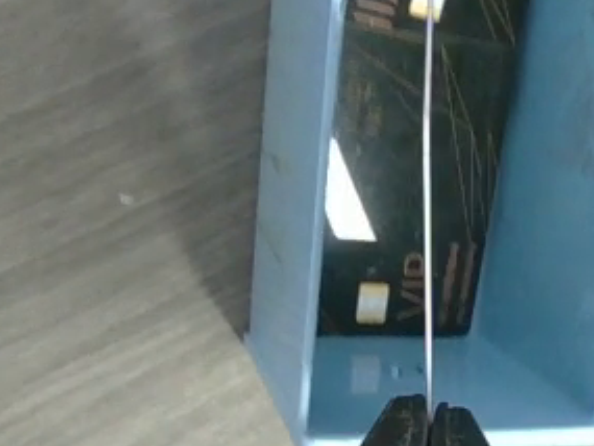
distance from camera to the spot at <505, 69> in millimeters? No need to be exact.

Approximately 244 mm

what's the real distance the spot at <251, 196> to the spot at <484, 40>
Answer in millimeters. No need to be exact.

Approximately 75 mm

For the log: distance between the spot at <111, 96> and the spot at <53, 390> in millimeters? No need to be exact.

Approximately 78 mm

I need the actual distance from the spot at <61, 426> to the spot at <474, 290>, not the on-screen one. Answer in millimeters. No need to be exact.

Approximately 119 mm

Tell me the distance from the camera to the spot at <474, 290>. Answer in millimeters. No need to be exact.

Approximately 259 mm

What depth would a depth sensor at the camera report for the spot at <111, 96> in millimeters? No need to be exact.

Approximately 236 mm

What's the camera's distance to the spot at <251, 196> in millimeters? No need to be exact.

Approximately 249 mm

